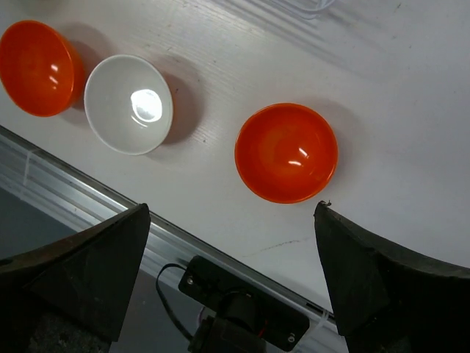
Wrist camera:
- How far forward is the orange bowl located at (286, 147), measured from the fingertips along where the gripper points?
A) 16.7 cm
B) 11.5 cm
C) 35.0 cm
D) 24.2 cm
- A
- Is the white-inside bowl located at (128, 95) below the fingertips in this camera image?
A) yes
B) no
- B
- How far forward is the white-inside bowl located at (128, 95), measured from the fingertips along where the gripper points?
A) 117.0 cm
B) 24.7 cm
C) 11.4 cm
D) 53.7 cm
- B
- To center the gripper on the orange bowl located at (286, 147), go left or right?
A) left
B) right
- B
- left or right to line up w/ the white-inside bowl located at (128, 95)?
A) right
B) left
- B
